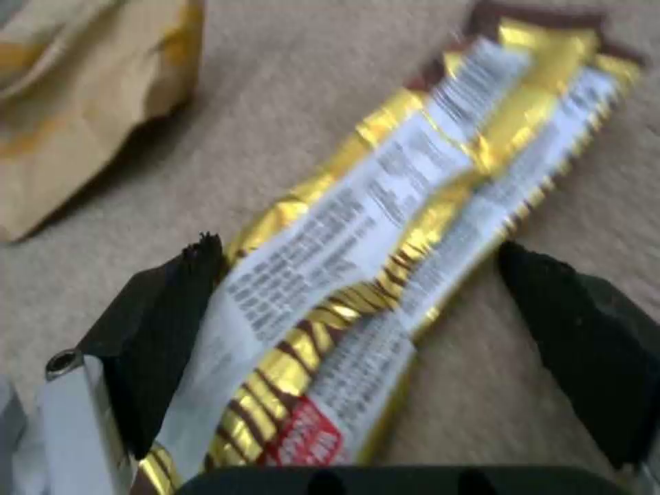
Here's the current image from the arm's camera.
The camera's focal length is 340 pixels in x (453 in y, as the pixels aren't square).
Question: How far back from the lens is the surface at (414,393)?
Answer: 10.7 centimeters

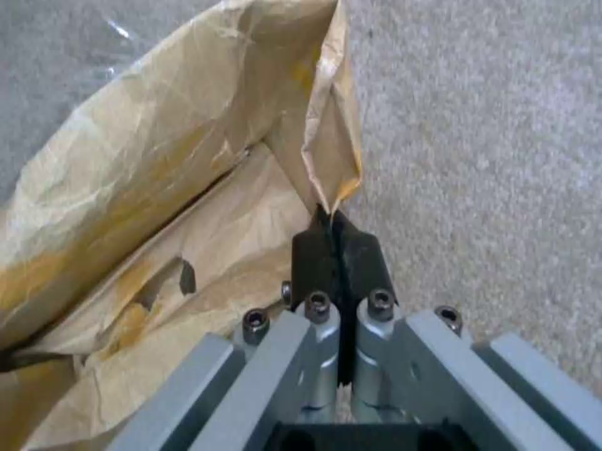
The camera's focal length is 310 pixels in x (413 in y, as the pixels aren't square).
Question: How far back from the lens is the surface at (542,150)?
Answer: 19.9 centimeters

